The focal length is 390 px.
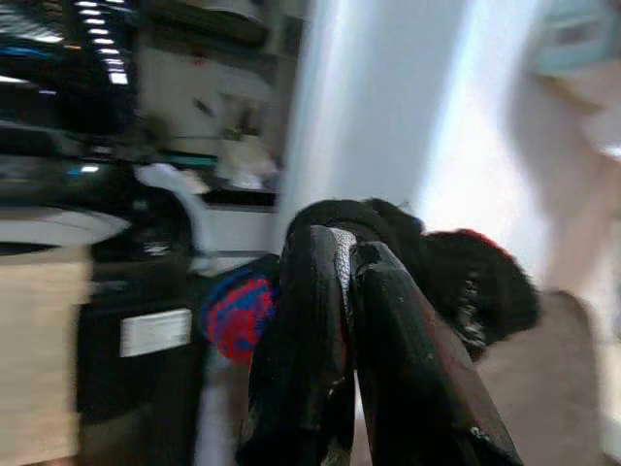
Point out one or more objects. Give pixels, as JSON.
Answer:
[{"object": "small dark garment", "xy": [455, 281]}]

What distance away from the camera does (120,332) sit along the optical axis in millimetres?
415

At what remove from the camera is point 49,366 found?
0.37 metres

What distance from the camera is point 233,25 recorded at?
103.2 cm

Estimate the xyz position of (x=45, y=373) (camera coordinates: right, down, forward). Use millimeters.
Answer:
(-250, 137, 367)

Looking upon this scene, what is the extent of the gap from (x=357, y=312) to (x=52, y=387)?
1.376ft

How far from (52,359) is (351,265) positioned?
401 millimetres

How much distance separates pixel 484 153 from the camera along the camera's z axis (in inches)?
11.89

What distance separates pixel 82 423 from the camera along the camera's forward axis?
400 millimetres

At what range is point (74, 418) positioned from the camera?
15.48 inches

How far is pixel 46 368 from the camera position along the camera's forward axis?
0.37 metres

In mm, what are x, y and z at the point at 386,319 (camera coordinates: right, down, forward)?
(12, 15, 64)

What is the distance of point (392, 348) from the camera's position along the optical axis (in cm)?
6.0
